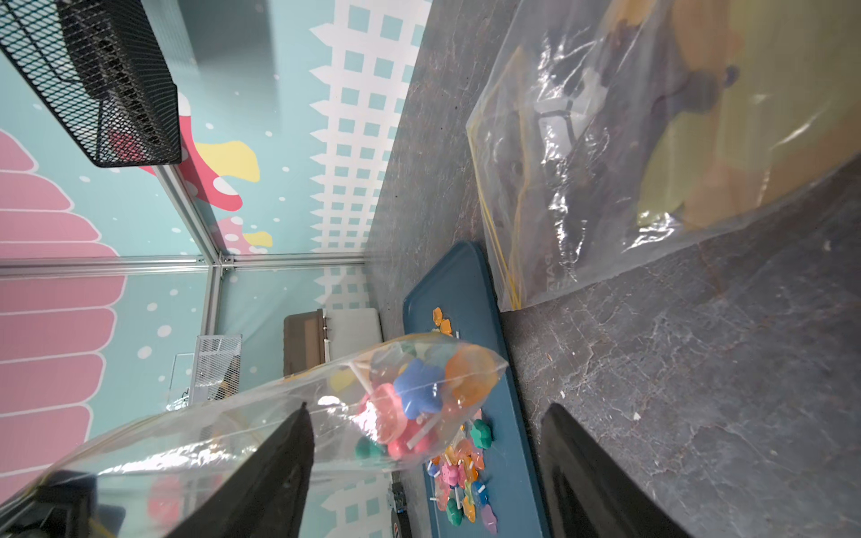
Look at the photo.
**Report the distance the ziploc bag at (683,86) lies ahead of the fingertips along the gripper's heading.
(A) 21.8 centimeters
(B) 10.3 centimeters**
(B)

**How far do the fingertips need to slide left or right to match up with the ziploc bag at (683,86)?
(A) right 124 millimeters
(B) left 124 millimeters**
(A)

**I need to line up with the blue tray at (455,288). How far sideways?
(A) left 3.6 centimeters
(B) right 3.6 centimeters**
(B)

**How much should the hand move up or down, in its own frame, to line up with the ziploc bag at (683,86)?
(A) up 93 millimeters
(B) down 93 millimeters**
(A)

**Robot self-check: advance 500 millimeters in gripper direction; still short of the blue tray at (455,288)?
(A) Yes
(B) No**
(B)

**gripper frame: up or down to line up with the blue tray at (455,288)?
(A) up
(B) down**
(B)

